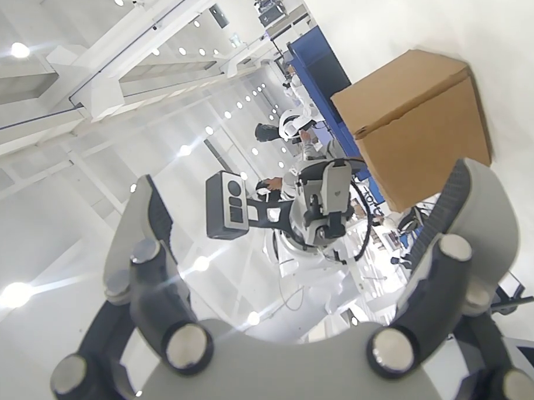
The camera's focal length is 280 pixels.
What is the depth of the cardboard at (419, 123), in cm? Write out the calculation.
True span ≈ 8.1 cm
Edge pixels: (362, 154), (477, 93)
Span in pixels = √((477 - 362)² + (154 - 93)²) = 130 px
Depth = focal length × true span / span in pixels = 280 × 8.1 / 130 = 17.4 cm
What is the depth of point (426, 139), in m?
0.184
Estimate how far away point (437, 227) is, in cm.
9.0
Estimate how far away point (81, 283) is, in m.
3.546
